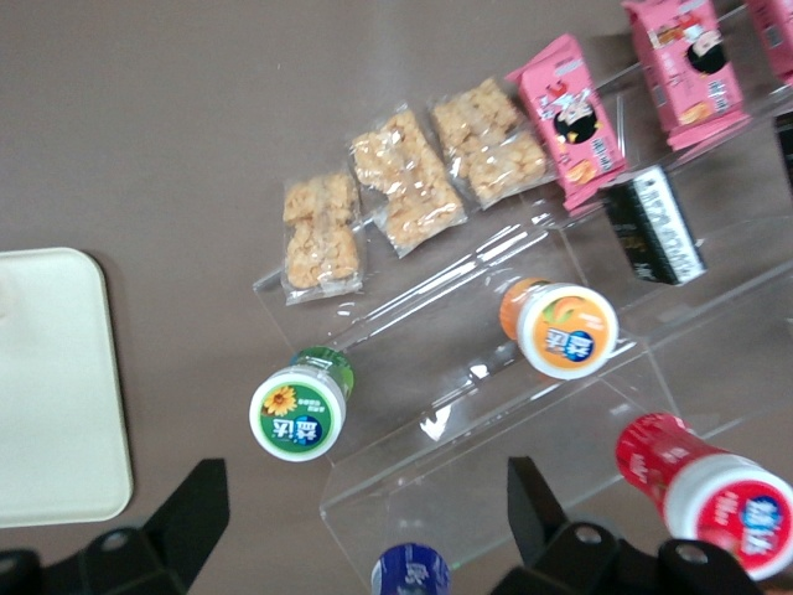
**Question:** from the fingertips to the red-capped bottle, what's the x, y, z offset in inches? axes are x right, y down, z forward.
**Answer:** (6.0, 1.4, 2.6)

